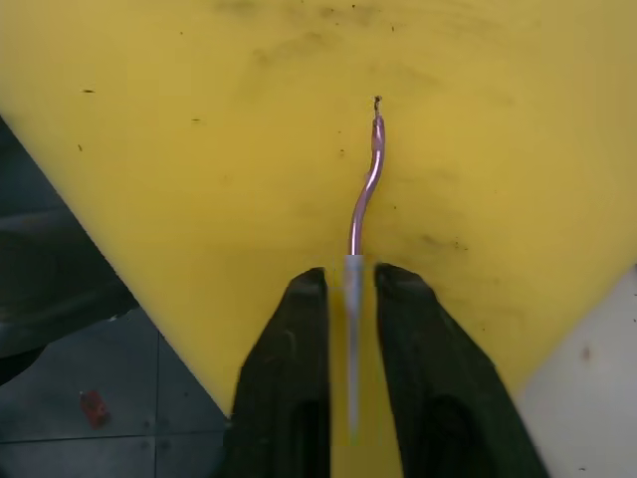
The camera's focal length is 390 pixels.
Let me know the depth of the spot at pixel [249, 27]. Give it in centimetres. Answer: Somewhere near 11.6 cm.
How far is the spot at pixel [294, 359] from where the picture was taken in centimetres? Answer: Roughly 6.6 cm.
How far does the camera sit from the spot at pixel [184, 31] in centimetres? Answer: Roughly 11.6 cm.
How far are the spot at pixel [294, 359] and the spot at pixel [257, 271] from each other in centimetres? Answer: About 4.1 cm, straight-line.
